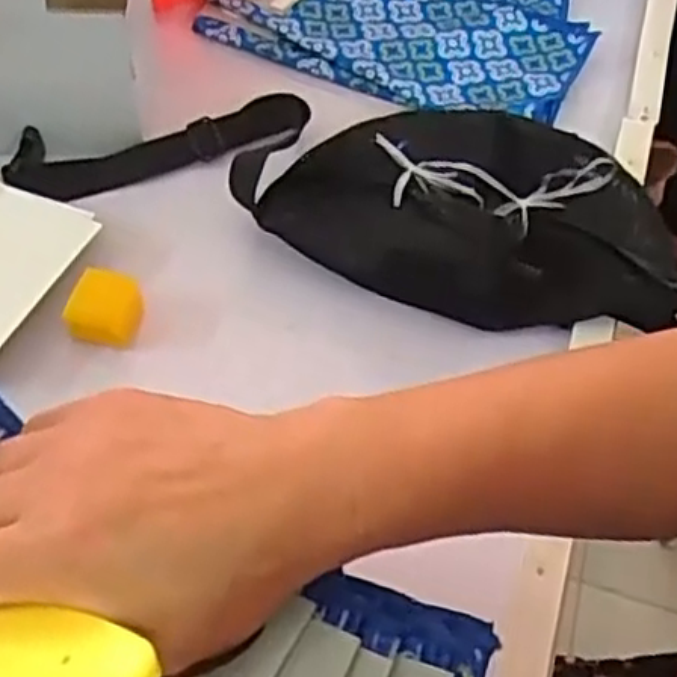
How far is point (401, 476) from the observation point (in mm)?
319

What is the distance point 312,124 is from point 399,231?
15.3 cm

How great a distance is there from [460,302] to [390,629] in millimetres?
280

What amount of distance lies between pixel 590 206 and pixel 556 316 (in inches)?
3.01

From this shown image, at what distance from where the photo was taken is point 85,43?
1.892 ft

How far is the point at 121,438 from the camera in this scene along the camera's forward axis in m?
0.313

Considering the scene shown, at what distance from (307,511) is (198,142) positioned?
397mm

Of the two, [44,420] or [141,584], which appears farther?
[44,420]

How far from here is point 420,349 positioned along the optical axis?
23.17 inches

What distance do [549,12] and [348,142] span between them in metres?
0.240

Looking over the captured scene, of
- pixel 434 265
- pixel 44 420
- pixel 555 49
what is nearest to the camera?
pixel 44 420

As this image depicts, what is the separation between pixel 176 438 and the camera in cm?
31.6

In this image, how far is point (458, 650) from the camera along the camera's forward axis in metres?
0.340

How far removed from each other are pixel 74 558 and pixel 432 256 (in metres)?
0.328

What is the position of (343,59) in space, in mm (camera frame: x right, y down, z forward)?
(4, -215, 698)

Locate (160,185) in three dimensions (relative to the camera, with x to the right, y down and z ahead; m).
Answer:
(-0.122, -0.106, 0.635)

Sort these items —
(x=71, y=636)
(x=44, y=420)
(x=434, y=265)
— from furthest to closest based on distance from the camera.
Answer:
(x=434, y=265) → (x=44, y=420) → (x=71, y=636)

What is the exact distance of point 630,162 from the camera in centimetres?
64.7

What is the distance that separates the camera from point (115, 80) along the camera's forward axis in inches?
23.71

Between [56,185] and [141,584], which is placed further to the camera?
[56,185]

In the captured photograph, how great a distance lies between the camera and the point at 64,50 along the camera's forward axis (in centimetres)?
58.1

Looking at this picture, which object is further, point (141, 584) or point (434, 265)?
point (434, 265)

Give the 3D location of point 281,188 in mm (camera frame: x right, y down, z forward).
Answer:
(-37, -99, 605)
